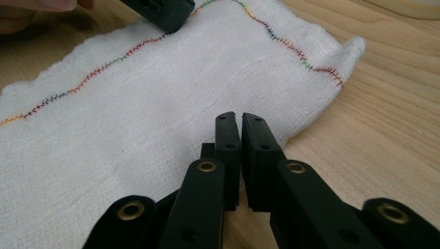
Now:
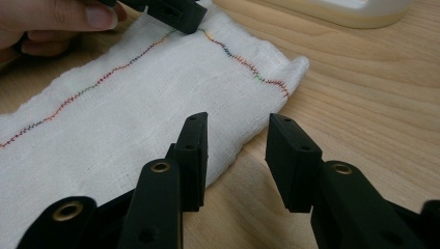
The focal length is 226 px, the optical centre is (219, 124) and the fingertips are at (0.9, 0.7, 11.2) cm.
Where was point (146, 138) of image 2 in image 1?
[185, 123]
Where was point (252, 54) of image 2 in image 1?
[300, 37]
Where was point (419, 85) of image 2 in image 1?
out of view
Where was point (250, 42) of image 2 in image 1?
[297, 23]
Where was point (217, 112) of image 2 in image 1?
[261, 102]
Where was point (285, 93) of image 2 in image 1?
[339, 82]
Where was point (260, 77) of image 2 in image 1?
[308, 64]
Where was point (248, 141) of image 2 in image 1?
[295, 135]
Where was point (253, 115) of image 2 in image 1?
[301, 108]
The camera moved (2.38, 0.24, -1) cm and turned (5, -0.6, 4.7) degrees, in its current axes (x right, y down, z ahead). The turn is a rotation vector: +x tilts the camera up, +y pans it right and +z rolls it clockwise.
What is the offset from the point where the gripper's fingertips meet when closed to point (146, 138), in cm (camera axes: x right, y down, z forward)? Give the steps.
Same point in image 1: (185, 123)
Lens distortion: small
With the camera's turn undone = (185, 123) rotated by (-5, 0.6, -4.7) degrees = (188, 145)
Parallax in x = 188 - 146 = 42 px
Pixels from centre = 188 - 219 = -31 px
Depth = (focal length × move right - pixels from centre × move ahead) / parallax = (226 × 2.38 - (-31) × (-1)) / 42 = (537.88 - 31) / 42 = 506.88 / 42 = 12.1 cm
Right of the camera = (x - centre x) × depth / focal length = (146 - 219) × 12.1 / 226 = -3.9 cm
Down from the camera = (y - centre y) × depth / focal length = (138 - 124) × 12.1 / 226 = 0.7 cm
From the fingertips = (right, down, depth) - fingertips = (-3.9, 0.7, 12.1) - (0.9, 0.7, 11.2) = (-4.8, 0.0, 0.9) cm
Between the fingers? maybe
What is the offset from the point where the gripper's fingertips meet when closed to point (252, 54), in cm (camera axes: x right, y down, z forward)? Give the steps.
Same point in image 1: (300, 37)
Lens distortion: small
With the camera's turn undone = (300, 37) rotated by (-5, 0.6, -4.7) degrees = (294, 52)
Parallax in x = 294 - 252 = 42 px
Pixels from centre = 294 - 219 = 75 px
Depth = (focal length × move right - pixels from centre × move ahead) / parallax = (226 × 2.38 - 75 × (-1)) / 42 = (537.88 - (-75)) / 42 = 612.88 / 42 = 14.6 cm
Right of the camera = (x - centre x) × depth / focal length = (252 - 219) × 14.6 / 226 = 2.1 cm
Down from the camera = (y - centre y) × depth / focal length = (54 - 124) × 14.6 / 226 = -4.5 cm
From the fingertips = (right, down, depth) - fingertips = (2.1, -4.5, 14.6) - (0.9, 0.7, 11.2) = (1.2, -5.2, 3.4) cm
Between the fingers? no
